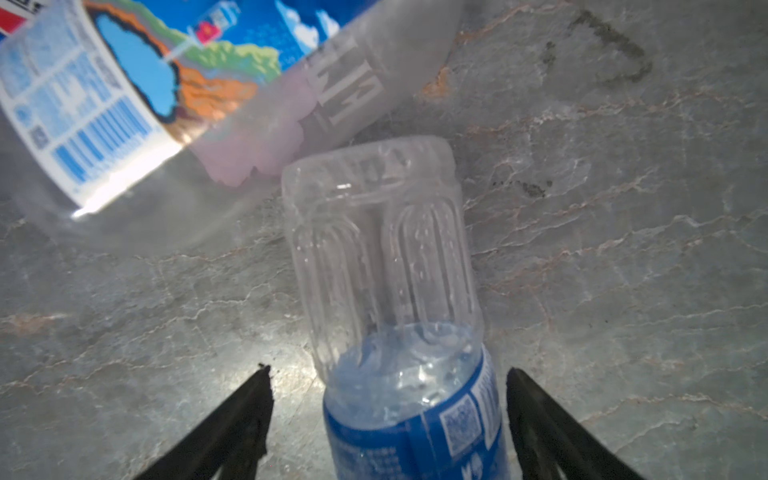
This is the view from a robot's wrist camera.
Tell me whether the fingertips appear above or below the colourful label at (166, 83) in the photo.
Below

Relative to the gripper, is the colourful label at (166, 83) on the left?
Yes

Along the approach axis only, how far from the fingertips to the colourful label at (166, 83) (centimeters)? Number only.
1.0

